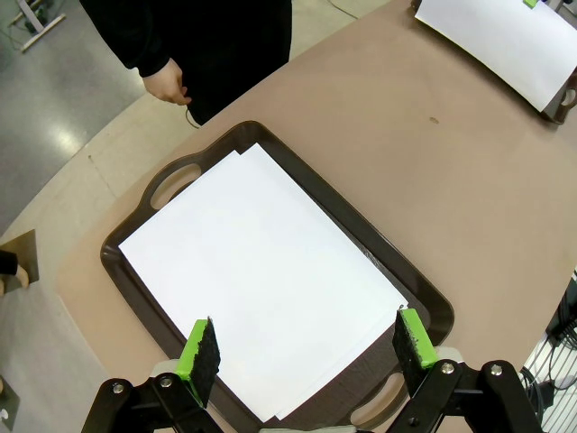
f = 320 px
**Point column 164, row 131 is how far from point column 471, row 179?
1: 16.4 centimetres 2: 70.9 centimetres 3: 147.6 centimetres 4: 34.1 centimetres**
3

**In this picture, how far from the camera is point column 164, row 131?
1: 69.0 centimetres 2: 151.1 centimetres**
2

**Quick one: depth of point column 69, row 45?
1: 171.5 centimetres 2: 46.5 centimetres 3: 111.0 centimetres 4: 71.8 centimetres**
1

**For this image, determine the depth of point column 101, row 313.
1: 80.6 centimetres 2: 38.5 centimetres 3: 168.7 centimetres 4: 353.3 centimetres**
2

